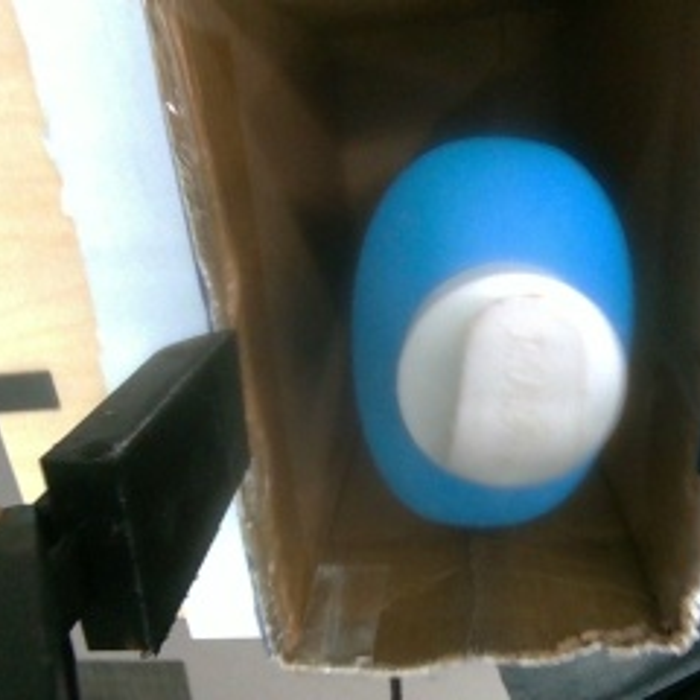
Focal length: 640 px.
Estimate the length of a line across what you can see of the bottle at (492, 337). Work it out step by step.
True span ≈ 7.2 cm
Endpoints: (492, 138), (492, 526)
Span in the image = 526 - 138 = 388 px
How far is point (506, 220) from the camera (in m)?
0.103
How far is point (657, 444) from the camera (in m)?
0.150
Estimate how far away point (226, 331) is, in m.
0.099
